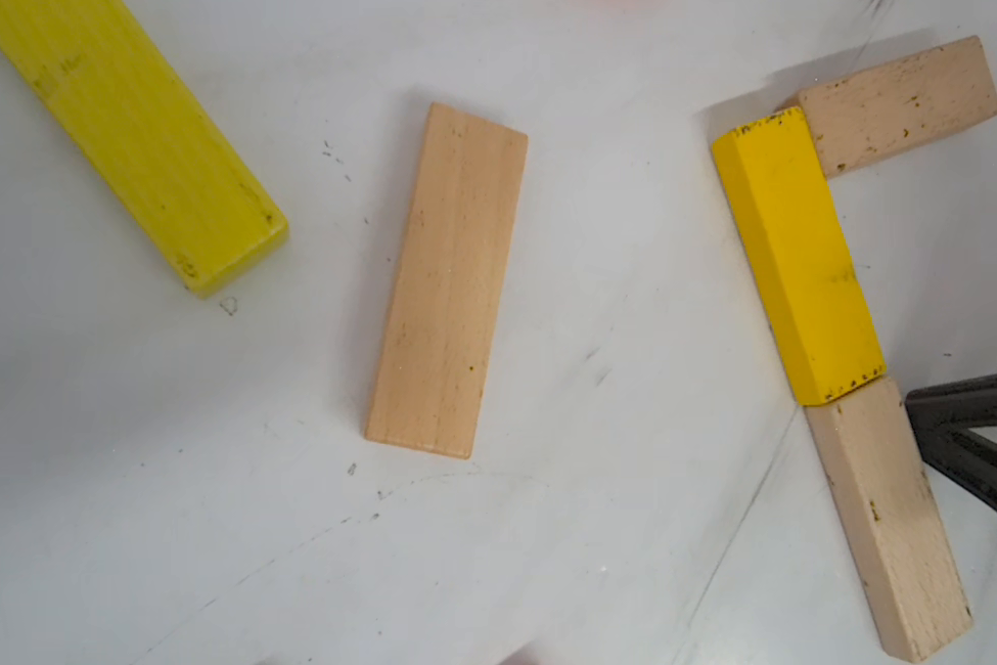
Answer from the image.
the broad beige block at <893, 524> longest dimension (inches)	3.5
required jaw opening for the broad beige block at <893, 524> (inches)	1.3
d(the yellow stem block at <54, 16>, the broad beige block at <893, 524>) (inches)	10.7
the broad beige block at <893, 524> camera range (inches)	9.1
